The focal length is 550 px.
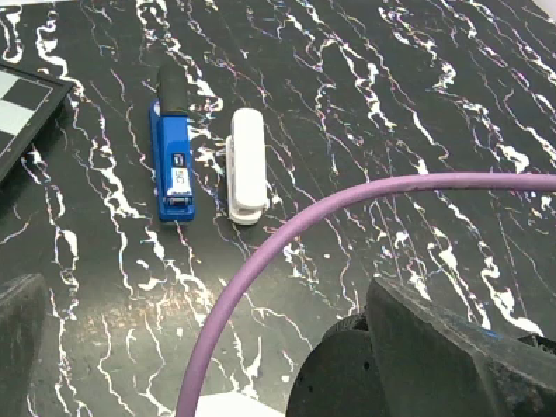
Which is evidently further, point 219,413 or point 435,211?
point 435,211

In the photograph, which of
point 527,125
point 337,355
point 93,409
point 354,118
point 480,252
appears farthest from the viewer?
point 527,125

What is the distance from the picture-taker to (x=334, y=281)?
1.624 feet

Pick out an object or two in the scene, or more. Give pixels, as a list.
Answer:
- purple cable (336, 205)

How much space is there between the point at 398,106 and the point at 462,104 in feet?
0.293

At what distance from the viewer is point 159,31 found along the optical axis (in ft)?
2.115

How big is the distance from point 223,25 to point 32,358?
1.988 feet

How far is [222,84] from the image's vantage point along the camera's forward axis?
61.5cm

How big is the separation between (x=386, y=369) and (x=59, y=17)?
617 millimetres

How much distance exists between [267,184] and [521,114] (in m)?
0.361

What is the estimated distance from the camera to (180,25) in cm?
66.1

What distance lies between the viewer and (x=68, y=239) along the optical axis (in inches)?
17.78

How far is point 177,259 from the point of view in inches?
18.40

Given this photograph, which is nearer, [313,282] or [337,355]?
[337,355]

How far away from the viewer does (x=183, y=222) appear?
492 millimetres

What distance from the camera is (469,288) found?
0.527 metres

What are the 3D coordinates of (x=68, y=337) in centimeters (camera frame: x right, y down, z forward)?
(-16.0, 9.9, 40.2)

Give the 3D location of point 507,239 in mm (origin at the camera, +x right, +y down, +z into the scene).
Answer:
(228, 31, 577)
